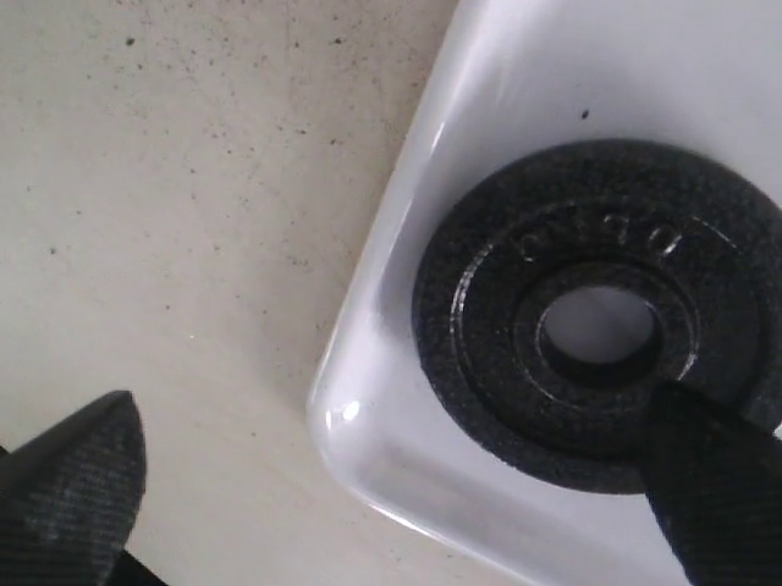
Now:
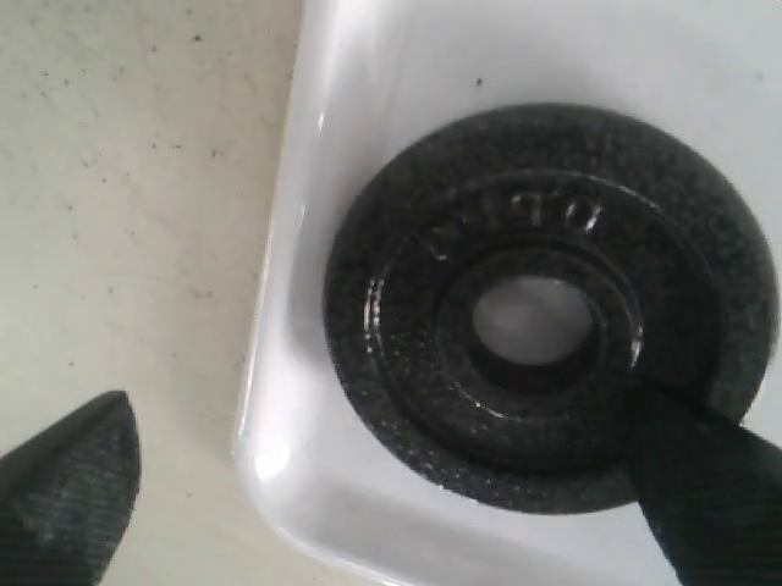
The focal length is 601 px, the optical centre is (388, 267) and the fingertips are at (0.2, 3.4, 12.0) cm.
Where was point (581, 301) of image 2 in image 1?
[649, 313]
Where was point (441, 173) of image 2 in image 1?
[546, 189]
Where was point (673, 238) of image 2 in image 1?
[741, 270]
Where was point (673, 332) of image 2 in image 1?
[726, 349]
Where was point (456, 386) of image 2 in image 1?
[523, 372]
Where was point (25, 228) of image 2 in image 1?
[147, 184]
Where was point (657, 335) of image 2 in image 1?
[711, 350]
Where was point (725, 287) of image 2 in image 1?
[778, 317]
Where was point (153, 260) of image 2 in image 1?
[260, 227]
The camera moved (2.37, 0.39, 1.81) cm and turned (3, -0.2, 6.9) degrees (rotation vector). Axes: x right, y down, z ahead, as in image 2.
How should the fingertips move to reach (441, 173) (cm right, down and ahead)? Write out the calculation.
Match in image 1: (546, 189)
Lens distortion: small
Without the rotation = (546, 189) rotated by (-3, 0.2, -6.9) degrees = (539, 202)
Disparity in x = 539 − 441 = 98 px
Pixels from centre = 539 − 388 = 151 px
Depth = (focal length × move right − pixels from centre × move ahead) / disparity = (601 × 2.37 − 151 × 1.81) / 98 = (1424.37 − 273.31) / 98 = 1151.06 / 98 = 11.7 cm
Right of the camera = (x − centre x) × depth / focal length = (441 − 388) × 11.7 / 601 = 1.0 cm
Down from the camera = (y − centre y) × depth / focal length = (173 − 267) × 11.7 / 601 = -1.8 cm
From the fingertips = (right, down, depth) − fingertips = (1.0, -1.8, 11.7) − (0.2, 3.4, 12.0) = (0.8, -5.2, -0.3) cm
Would closing now pinch that exact spot? no
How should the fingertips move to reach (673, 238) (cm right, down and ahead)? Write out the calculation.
Match in image 1: (741, 270)
Lens distortion: small
Without the rotation = (741, 270) rotated by (-3, 0.2, -6.9) degrees = (743, 259)
Disparity in x = 743 − 673 = 70 px
Pixels from centre = 743 − 388 = 355 px
Depth = (focal length × move right − pixels from centre × move ahead) / disparity = (601 × 2.37 − 355 × 1.81) / 70 = (1424.37 − 642.55) / 70 = 781.82 / 70 = 11.2 cm
Right of the camera = (x − centre x) × depth / focal length = (673 − 388) × 11.2 / 601 = 5.3 cm
Down from the camera = (y − centre y) × depth / focal length = (238 − 267) × 11.2 / 601 = -0.5 cm
From the fingertips = (right, down, depth) − fingertips = (5.3, -0.5, 11.2) − (0.2, 3.4, 12.0) = (5.1, -3.9, -0.8) cm
Would closing now pinch that exact spot? no
